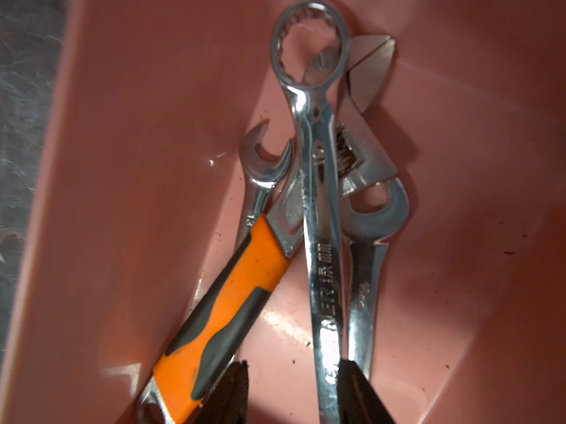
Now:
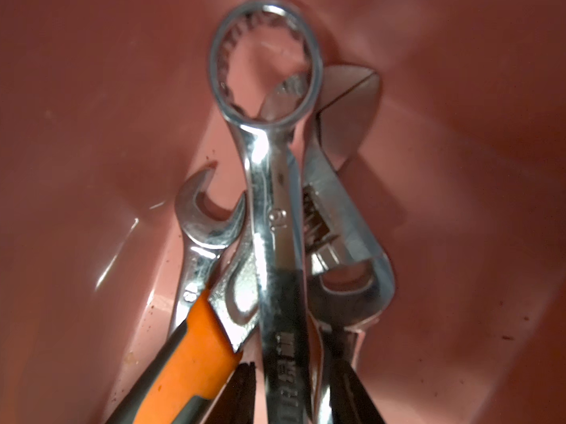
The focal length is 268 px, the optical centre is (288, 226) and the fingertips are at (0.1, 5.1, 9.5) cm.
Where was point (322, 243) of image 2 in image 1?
[352, 169]
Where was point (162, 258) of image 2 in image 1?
[227, 196]
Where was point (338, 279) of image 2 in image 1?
[364, 202]
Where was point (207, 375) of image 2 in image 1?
[266, 272]
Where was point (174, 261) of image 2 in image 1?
[237, 198]
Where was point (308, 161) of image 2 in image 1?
[341, 108]
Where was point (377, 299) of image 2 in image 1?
[395, 218]
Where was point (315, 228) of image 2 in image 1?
[346, 159]
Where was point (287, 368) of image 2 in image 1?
[326, 272]
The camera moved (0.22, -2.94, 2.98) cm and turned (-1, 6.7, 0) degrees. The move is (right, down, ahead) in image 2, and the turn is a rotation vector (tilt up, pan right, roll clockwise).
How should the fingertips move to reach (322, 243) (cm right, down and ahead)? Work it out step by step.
In image 1: (352, 169)
Lens distortion: small, but non-square pixels can throw off triangulation
Depth by eye: about 8.7 cm
Right of the camera = (x - centre x) * depth / focal length = (322 - 288) * 8.7 / 268 = 1.1 cm
Down from the camera = (y - centre y) * depth / focal length = (243 - 226) * 8.7 / 268 = 0.6 cm
From the fingertips = (right, down, depth) - fingertips = (1.1, 0.6, 8.7) - (0.1, 5.1, 9.5) = (1.0, -4.5, -0.8) cm
Would the fingertips close on that exact spot? no
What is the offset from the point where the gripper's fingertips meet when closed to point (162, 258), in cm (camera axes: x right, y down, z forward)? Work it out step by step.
In image 1: (227, 196)
Lens distortion: small
With the camera's turn undone = (227, 196) rotated by (1, -6.7, 0) degrees = (193, 190)
Shift in y = 190 - 258 = -68 px
Pixels from centre = 190 - 226 = -36 px
Depth = (focal length * move down - pixels from centre * move ahead) / shift = (268 * (-2.94) - (-36) * 2.98) / (-68) = (-787.92 - (-107.28)) / (-68) = -680.64 / (-68) = 10.0 cm
Right of the camera = (x - centre x) * depth / focal length = (162 - 288) * 10.0 / 268 = -4.7 cm
Down from the camera = (y - centre y) * depth / focal length = (258 - 226) * 10.0 / 268 = 1.2 cm
From the fingertips = (right, down, depth) - fingertips = (-4.7, 1.2, 10.0) - (0.1, 5.1, 9.5) = (-4.8, -3.9, 0.5) cm
Would the fingertips close on that exact spot? no
